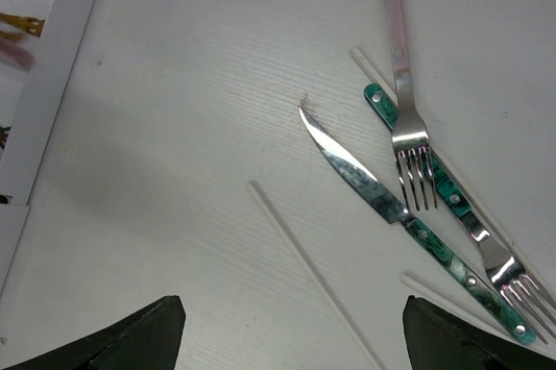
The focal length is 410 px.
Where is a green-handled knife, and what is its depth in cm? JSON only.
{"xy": [358, 176], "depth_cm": 30.5}
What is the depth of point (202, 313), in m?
0.338
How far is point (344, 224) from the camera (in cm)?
31.0
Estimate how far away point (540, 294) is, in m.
0.279
